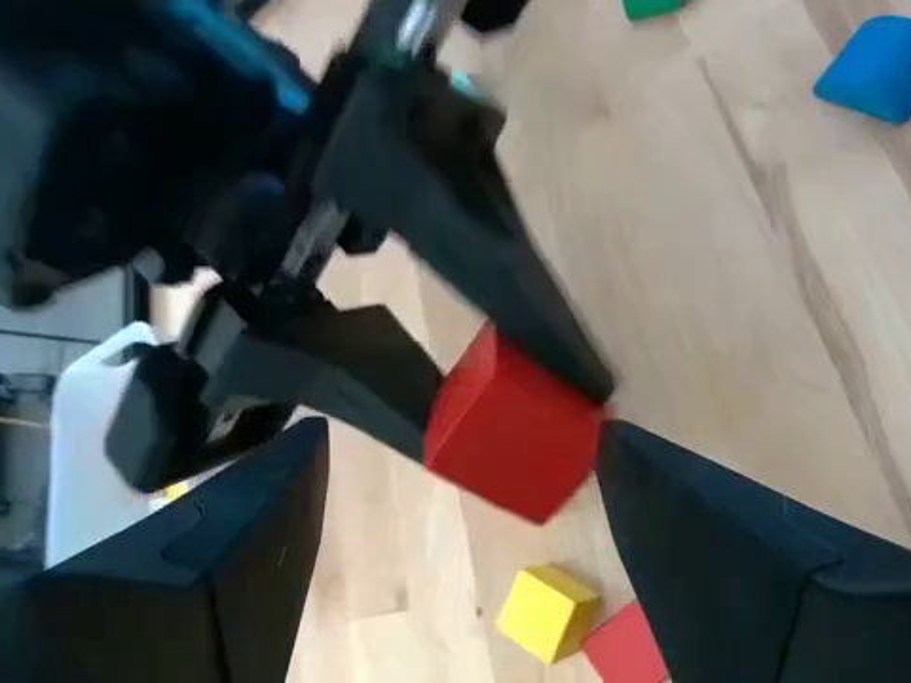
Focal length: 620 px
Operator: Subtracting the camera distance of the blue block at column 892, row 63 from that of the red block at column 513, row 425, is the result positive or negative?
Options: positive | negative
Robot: negative
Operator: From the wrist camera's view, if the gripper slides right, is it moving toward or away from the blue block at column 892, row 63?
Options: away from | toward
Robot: toward
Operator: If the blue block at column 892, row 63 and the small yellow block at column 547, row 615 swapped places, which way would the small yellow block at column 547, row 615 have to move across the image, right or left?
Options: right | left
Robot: right
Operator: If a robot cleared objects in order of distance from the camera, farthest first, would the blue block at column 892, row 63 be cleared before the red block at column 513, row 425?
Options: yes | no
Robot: yes
